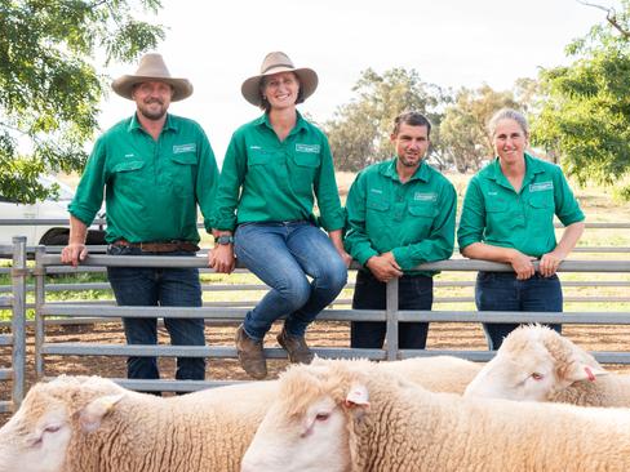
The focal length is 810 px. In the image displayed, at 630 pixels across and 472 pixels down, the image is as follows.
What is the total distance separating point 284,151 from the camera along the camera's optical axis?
4.43 metres

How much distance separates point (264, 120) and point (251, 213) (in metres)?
0.52

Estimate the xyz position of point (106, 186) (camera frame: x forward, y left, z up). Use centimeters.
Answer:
(486, 125, 30)

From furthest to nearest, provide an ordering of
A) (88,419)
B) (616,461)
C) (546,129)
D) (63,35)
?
1. (546,129)
2. (63,35)
3. (88,419)
4. (616,461)

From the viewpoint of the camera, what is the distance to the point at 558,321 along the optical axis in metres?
4.44

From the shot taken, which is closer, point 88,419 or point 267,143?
point 88,419

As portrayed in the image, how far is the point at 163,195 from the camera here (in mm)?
4561

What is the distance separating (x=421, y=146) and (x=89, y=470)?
8.06 ft

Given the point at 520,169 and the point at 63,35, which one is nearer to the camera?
the point at 520,169

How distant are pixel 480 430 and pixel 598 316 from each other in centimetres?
182

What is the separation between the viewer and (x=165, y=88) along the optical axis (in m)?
4.81

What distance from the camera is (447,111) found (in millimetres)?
58940

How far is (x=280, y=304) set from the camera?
4.19m

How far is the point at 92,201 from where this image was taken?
470 cm

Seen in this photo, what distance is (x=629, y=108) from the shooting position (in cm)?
1429

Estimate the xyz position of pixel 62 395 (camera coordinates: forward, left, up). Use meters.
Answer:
(3.35, 1.04, -0.66)

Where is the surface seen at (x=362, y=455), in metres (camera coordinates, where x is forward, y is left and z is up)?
(3.05, -0.18, -0.83)

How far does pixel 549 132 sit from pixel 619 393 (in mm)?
11170

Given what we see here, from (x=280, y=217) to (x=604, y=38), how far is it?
12354 millimetres

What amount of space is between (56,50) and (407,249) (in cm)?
558

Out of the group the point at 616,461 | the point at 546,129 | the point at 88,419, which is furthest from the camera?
the point at 546,129

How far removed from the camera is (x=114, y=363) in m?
8.42

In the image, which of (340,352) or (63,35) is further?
(63,35)
